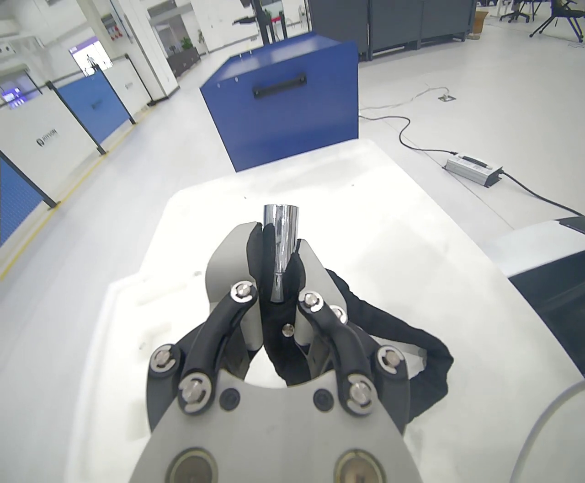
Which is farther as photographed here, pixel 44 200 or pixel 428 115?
pixel 44 200

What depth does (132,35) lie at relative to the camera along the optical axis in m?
4.15

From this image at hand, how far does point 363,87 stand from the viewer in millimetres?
2582

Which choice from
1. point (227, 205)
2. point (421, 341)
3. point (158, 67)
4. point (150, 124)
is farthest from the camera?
point (158, 67)

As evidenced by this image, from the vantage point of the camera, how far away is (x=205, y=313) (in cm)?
30.7

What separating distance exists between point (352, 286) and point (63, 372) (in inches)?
59.82

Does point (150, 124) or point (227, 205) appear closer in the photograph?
point (227, 205)

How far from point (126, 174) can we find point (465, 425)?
10.919 ft

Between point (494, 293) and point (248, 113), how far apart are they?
2.129ft

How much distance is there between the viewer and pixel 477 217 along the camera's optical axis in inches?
40.19

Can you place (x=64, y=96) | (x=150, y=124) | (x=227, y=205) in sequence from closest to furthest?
(x=227, y=205), (x=64, y=96), (x=150, y=124)

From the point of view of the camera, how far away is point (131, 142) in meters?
3.52

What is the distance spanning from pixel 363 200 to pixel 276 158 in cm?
36.7

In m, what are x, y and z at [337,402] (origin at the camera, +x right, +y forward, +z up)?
(0.016, 0.058, -0.043)

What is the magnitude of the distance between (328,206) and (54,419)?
1.50 m

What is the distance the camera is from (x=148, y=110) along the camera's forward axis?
4.96 m

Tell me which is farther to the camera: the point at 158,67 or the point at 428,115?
the point at 158,67

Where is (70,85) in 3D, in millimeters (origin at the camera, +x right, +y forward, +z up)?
(-3297, 3096, 2513)

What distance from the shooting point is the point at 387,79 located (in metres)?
2.55

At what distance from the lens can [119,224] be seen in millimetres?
1829

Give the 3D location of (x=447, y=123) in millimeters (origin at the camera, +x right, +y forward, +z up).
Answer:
(1315, 1631, 958)

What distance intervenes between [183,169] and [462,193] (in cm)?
230.2

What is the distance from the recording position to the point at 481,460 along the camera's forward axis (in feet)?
0.55
